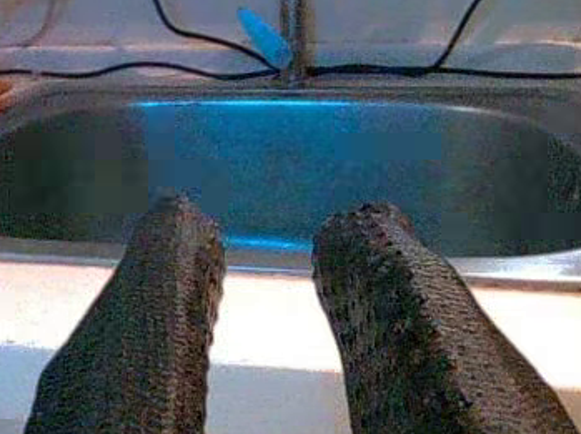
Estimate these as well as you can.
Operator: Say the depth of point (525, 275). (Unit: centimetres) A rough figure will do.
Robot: approx. 29 centimetres
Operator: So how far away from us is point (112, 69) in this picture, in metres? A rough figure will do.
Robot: approx. 0.73 metres
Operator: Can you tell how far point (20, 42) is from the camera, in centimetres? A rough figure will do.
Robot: approx. 73 centimetres
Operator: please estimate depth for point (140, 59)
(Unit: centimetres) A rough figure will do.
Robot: approx. 72 centimetres
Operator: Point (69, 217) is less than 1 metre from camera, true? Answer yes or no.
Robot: yes
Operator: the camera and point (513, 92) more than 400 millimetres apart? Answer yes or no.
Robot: yes
